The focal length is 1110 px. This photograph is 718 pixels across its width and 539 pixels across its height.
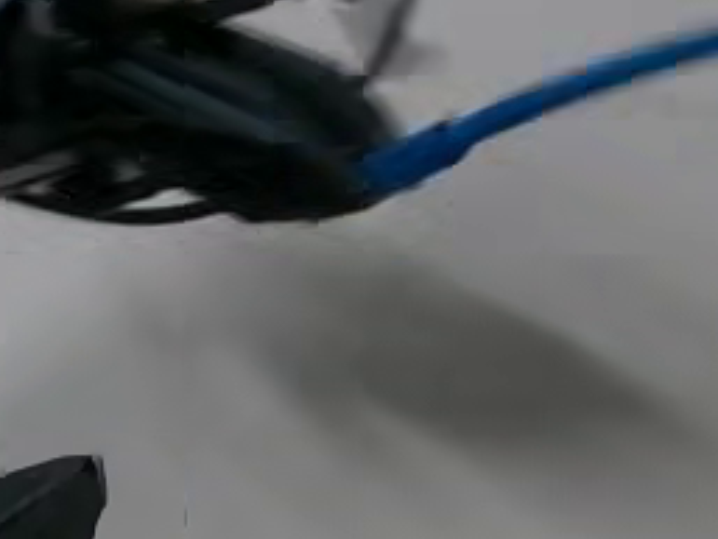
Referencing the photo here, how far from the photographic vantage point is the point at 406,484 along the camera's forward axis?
289 millimetres

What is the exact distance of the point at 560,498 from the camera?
10.36 inches

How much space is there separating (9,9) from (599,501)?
17.1 centimetres

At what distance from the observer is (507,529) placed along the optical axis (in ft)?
0.86

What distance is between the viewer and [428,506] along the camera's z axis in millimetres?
280

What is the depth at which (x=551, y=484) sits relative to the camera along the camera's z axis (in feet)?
0.88

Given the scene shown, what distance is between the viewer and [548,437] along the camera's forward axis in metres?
0.28

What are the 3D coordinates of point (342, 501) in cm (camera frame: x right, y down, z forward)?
(-0.5, 6.3, 29.5)

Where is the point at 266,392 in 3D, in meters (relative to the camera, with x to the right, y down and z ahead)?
(-0.029, 0.039, 0.344)

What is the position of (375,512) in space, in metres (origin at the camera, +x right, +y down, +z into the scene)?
(0.004, 0.064, 0.287)

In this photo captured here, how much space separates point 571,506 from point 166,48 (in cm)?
13.9

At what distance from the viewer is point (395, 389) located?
317 mm

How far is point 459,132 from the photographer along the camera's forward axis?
0.22m

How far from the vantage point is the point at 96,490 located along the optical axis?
102 millimetres
